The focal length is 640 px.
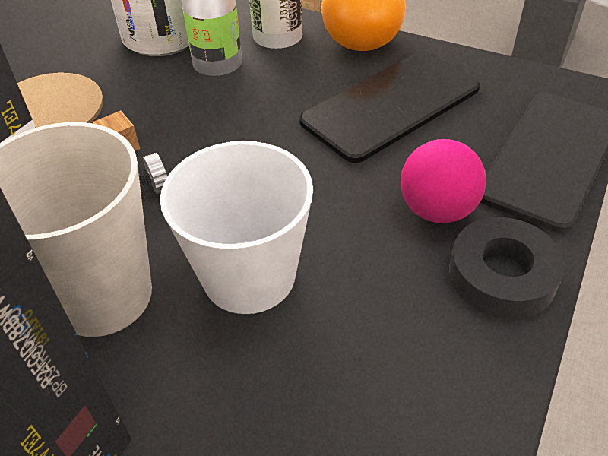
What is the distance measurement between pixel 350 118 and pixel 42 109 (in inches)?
10.26

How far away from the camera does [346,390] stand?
36.7 centimetres

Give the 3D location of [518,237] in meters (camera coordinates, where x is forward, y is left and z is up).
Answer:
(0.415, -0.138, -0.006)

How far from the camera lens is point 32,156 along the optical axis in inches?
14.55

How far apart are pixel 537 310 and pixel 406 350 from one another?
3.39 inches

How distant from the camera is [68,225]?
0.406m

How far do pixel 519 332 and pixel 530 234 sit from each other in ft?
0.220

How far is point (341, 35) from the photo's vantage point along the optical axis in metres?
0.568

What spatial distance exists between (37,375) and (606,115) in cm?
45.5

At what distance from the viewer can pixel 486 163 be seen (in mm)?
491

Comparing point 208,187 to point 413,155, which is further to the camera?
point 413,155

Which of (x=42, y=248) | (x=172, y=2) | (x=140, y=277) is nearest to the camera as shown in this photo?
(x=42, y=248)

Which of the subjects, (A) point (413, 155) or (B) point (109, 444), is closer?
(B) point (109, 444)

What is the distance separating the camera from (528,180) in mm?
465

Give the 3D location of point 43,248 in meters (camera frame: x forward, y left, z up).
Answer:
(0.315, 0.127, -0.010)

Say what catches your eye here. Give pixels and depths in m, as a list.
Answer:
- cup [238,212]: 0.424 m
- ball [443,181]: 0.410 m

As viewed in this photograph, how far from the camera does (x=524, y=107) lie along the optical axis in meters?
0.535

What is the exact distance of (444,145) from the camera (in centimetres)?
42.1
